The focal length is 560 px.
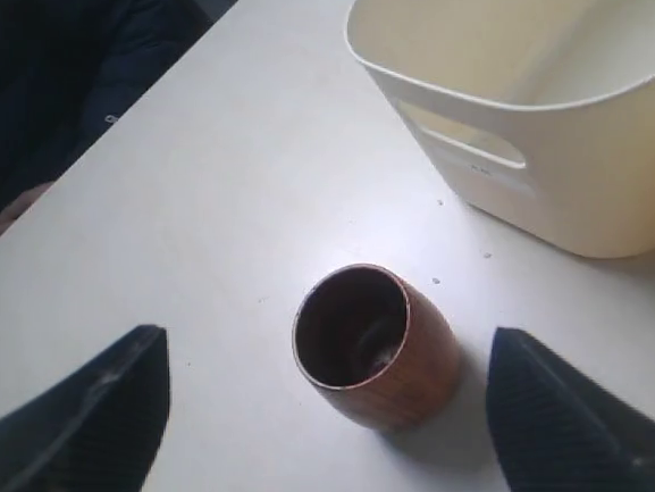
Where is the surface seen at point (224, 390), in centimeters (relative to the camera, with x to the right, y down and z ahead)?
(-7.2, 10.0, 39.8)

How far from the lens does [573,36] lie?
404mm

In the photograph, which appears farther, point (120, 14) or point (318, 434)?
point (120, 14)

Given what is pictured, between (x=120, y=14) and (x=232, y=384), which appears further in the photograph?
(x=120, y=14)

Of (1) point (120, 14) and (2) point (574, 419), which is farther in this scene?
(1) point (120, 14)

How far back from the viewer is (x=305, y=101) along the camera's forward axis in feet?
1.747

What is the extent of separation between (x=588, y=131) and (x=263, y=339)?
26.6cm

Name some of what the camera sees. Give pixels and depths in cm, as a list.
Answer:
- cup (370, 345): 33.2 cm

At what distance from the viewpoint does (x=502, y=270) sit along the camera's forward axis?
33.9 cm

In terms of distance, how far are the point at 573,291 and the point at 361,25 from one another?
0.188 meters

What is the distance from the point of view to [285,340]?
39.4 cm

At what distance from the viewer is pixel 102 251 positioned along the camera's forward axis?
22.39 inches

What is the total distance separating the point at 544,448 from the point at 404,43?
27.9 centimetres

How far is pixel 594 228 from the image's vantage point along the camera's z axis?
27.9 cm

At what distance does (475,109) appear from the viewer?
0.744 ft

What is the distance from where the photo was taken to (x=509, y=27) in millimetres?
381

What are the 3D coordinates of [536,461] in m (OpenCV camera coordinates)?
(0.036, 0.037, 0.099)

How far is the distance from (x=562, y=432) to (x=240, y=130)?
512 mm
